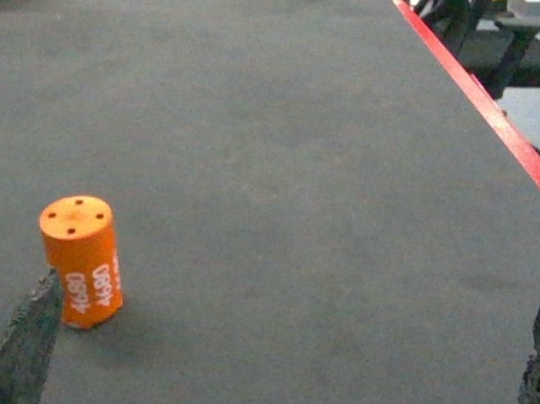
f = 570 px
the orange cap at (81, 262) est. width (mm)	40
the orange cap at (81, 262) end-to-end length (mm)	87
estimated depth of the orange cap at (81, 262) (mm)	354
